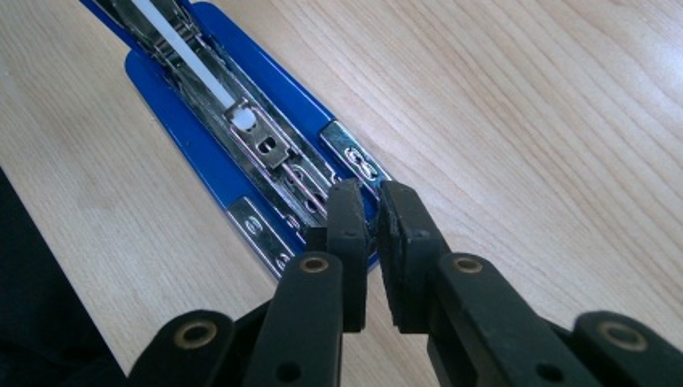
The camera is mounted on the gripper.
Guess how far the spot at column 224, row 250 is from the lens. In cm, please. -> 13.7 cm
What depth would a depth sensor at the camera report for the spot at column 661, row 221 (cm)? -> 13.4 cm
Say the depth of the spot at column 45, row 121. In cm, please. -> 15.3 cm
